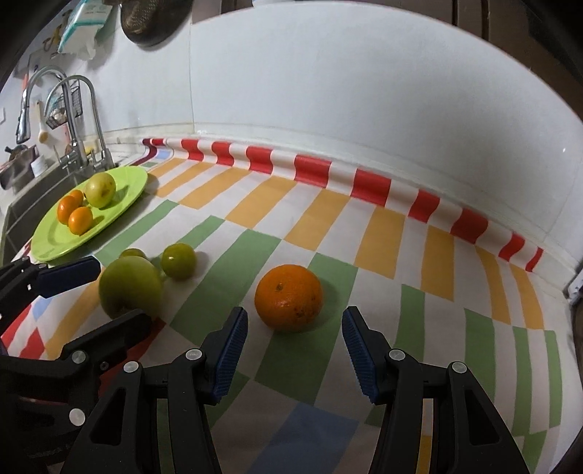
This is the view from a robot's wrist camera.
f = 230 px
Which half of the photo could you skip when looking for the green apple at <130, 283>, left or right?
right
Suppose the green apple gets towed away from the big orange at <288, 295>. Which side of the green apple is at the front, left or right?
left
If the striped cloth at <444, 300> must leave the photo by the nearest side, which way does it travel, right or left?
right
